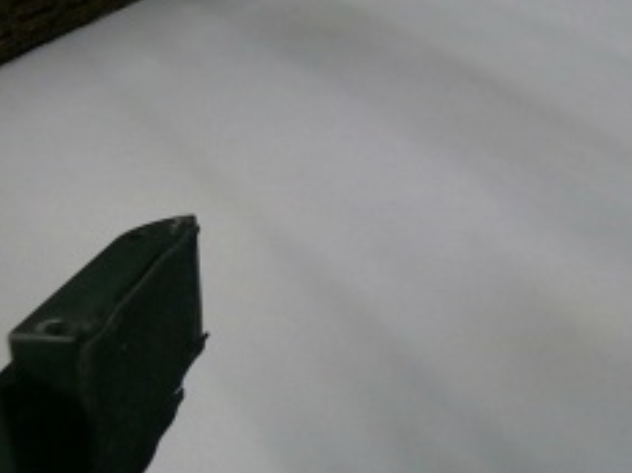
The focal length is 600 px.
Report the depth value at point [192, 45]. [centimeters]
36.2 centimetres
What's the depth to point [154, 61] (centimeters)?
35.6 centimetres
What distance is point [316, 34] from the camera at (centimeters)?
35.2 centimetres
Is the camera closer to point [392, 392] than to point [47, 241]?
Yes
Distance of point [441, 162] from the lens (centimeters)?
27.2 centimetres
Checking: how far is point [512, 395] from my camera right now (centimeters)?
20.0 centimetres
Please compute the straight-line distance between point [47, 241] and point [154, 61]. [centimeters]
13.4 centimetres
